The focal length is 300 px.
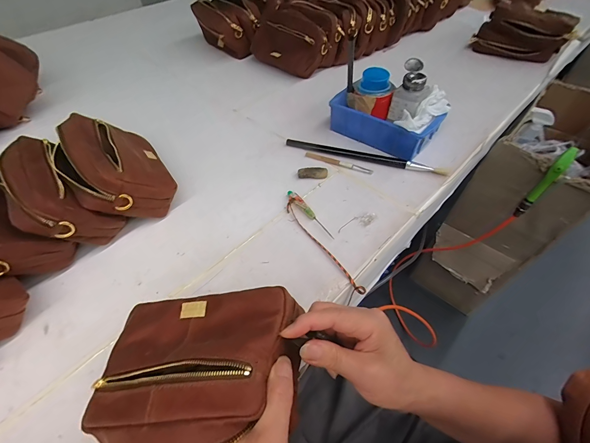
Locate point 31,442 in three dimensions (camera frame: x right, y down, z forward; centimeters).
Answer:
(-26.1, 21.9, 29.3)

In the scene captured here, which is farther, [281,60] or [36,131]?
[281,60]

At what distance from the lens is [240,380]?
8.43 inches

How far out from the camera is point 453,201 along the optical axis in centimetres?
90.0

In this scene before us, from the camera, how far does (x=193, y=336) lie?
26.2 cm

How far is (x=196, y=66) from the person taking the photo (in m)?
0.878

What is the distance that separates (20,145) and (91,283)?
23.3 centimetres

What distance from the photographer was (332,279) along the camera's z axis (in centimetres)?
39.5

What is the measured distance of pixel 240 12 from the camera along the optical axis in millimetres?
821

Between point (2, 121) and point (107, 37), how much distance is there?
0.396 metres

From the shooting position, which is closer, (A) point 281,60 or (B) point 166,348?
(B) point 166,348

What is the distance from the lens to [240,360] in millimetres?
222

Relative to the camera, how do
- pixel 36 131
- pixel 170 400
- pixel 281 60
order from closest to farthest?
pixel 170 400 < pixel 36 131 < pixel 281 60

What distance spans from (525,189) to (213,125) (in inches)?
30.35

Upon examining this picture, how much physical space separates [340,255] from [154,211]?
290 millimetres

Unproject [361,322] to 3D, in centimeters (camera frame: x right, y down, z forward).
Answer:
(5.5, 8.4, 24.5)

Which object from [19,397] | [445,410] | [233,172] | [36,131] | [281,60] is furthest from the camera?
[281,60]

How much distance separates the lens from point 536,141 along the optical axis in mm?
929

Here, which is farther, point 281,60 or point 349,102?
point 281,60

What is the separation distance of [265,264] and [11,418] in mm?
311

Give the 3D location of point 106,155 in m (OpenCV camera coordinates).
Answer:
(-0.276, -0.097, 0.434)

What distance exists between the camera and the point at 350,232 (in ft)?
1.474

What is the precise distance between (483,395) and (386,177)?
0.340 m
